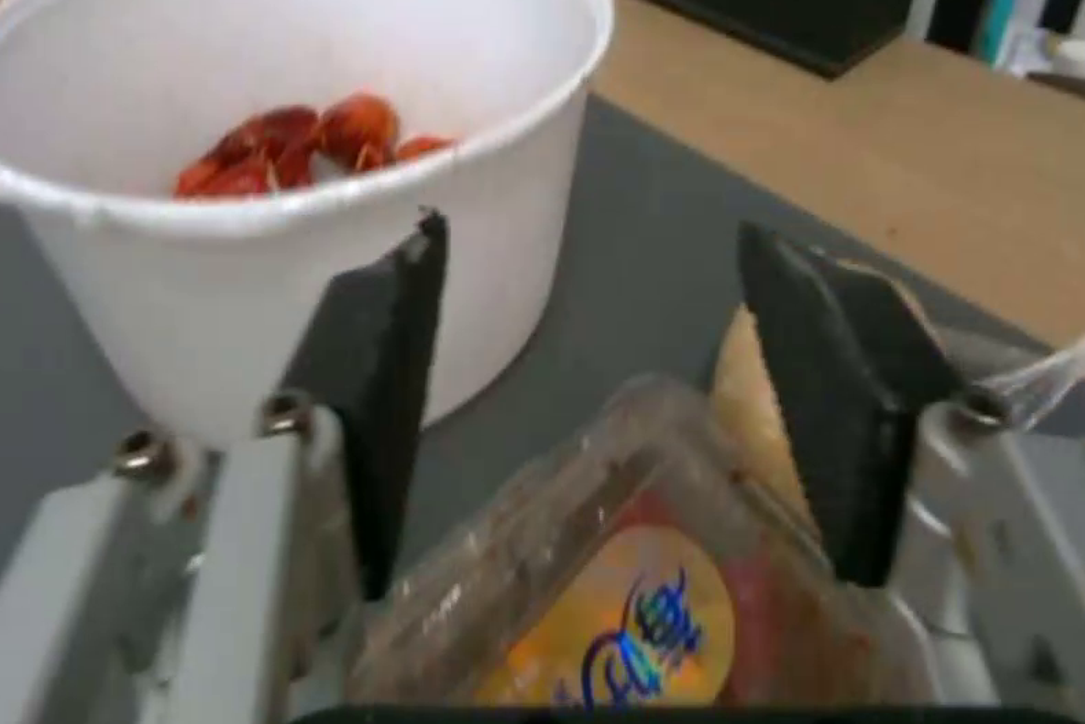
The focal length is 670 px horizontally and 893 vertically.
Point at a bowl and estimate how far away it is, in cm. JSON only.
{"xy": [112, 68], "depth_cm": 28.4}
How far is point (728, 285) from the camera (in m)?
0.309
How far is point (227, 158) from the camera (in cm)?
31.2
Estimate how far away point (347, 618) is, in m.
0.085
